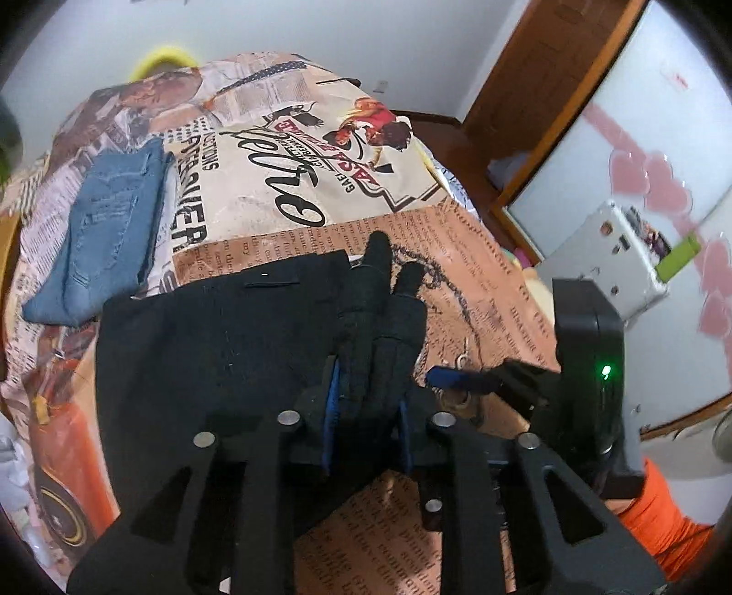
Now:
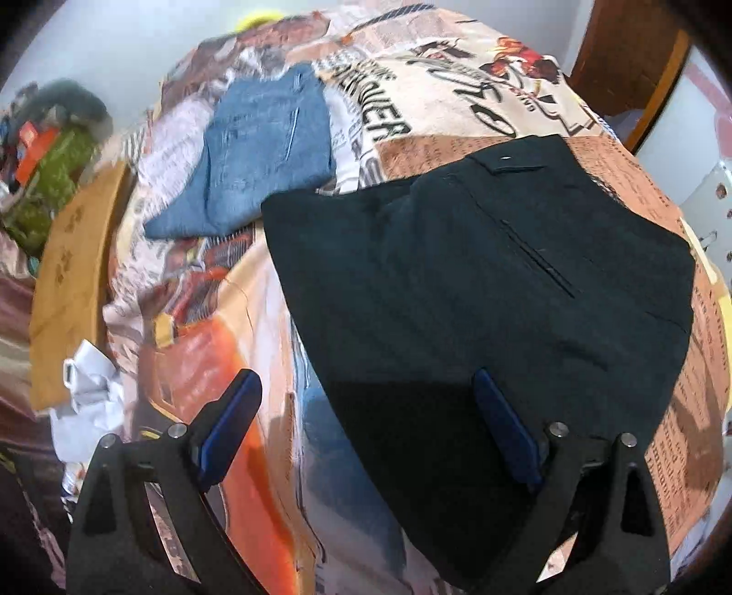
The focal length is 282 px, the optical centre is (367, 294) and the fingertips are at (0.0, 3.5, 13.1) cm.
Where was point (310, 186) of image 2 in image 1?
[126, 294]
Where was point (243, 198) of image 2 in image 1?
[85, 295]
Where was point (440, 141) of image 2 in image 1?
[232, 246]
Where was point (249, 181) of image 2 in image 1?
[90, 279]
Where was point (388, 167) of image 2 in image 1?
[183, 277]
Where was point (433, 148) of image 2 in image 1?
[225, 253]
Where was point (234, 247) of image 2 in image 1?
[83, 339]
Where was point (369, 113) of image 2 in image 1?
[178, 216]
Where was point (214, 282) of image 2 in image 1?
[69, 372]
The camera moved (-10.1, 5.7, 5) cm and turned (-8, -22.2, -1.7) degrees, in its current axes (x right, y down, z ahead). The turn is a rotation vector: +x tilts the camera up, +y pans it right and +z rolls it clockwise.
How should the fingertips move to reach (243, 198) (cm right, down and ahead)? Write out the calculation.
Match in image 1: (85, 295)
Lens distortion: too large to triangulate
Estimated depth ≈ 26.9 cm
Right of the camera ≈ -13.3 cm
Down from the camera ≈ -10.3 cm
Offset = (right, down, depth) − fingertips = (-13.3, -10.3, 26.9) − (0.0, 3.5, 13.1) = (-13.3, -13.8, 13.8) cm
Between the fingers? no
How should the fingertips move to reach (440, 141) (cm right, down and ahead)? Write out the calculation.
Match in image 1: (232, 246)
Lens distortion: too large to triangulate
Estimated depth ≈ 24.3 cm
Right of the camera ≈ 7.3 cm
Down from the camera ≈ -15.2 cm
Offset = (right, down, depth) − fingertips = (7.3, -15.2, 24.3) − (0.0, 3.5, 13.1) = (7.3, -18.7, 11.2) cm
Between the fingers? no
